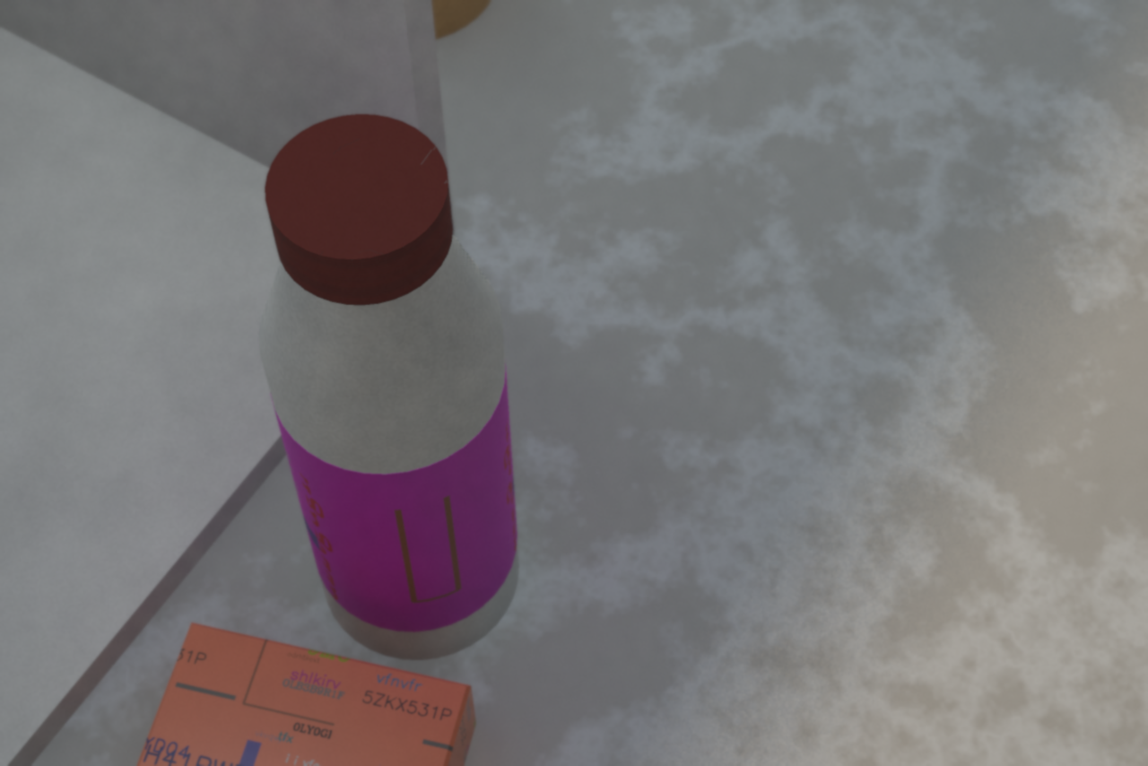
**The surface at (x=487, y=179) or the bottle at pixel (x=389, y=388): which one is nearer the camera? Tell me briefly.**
the bottle at pixel (x=389, y=388)

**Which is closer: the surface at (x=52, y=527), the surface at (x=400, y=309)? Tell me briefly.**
the surface at (x=400, y=309)

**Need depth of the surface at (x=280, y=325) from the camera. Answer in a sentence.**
That's 13 inches.

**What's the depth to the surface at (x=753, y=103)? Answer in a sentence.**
That's 20 inches.

